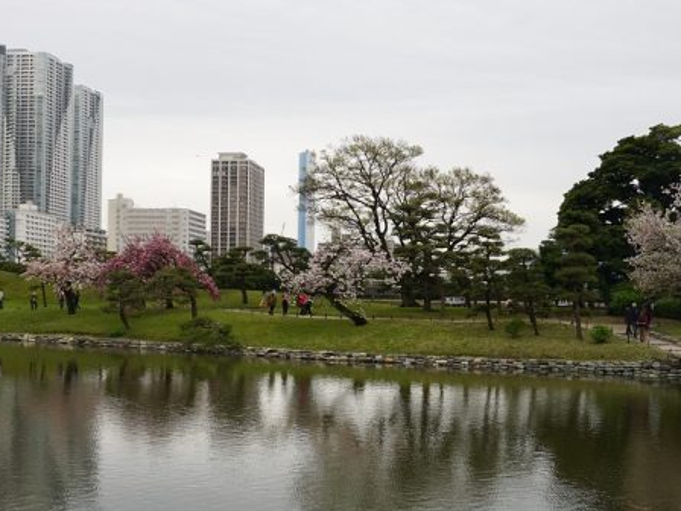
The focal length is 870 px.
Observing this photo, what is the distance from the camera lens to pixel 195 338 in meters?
52.6

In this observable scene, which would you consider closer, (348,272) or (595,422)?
(595,422)

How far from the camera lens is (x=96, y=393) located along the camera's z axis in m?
33.4

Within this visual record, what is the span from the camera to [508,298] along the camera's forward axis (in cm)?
5304

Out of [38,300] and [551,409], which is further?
[38,300]

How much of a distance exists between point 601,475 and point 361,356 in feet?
95.2

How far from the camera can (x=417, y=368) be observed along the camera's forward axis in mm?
48040

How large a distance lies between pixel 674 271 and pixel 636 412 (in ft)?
73.1

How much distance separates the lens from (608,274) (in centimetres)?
6351

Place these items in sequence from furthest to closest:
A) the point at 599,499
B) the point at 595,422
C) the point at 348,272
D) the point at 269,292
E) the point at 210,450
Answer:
the point at 269,292 → the point at 348,272 → the point at 595,422 → the point at 210,450 → the point at 599,499

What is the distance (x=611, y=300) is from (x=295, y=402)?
32.4 metres

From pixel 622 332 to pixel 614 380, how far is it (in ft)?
31.4

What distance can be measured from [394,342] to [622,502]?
32.9 meters

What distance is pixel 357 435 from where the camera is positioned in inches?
1045

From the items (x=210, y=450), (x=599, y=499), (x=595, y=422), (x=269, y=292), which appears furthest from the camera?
(x=269, y=292)

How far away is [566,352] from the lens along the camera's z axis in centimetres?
4764

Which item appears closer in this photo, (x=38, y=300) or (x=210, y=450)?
(x=210, y=450)

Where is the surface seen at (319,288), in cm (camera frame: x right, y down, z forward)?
(-138, 220, 5640)

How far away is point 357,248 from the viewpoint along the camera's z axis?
57.9 m

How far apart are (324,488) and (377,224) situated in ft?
144

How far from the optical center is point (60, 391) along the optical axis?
33.4 m

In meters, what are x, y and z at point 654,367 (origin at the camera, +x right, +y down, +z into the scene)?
(15.90, 5.77, 44.93)

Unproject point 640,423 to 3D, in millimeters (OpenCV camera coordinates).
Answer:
(10362, 5870, 30433)
